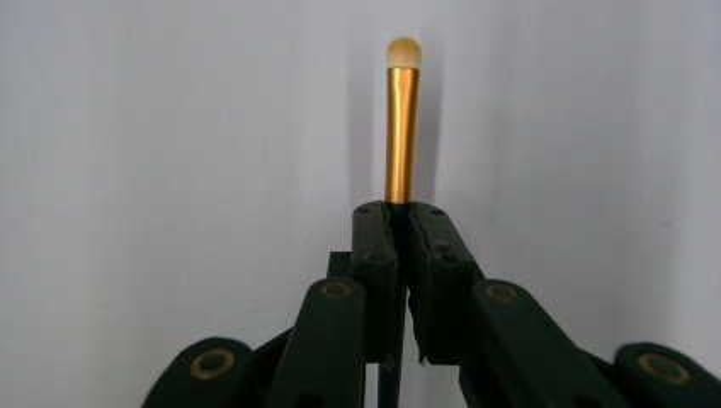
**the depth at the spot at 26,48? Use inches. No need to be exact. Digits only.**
5

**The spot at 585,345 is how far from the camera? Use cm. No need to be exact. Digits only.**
13

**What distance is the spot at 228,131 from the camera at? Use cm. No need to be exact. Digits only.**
12

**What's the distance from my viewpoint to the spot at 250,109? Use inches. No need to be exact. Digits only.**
5

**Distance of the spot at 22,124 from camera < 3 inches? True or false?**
False

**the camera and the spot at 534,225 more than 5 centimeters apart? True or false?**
True

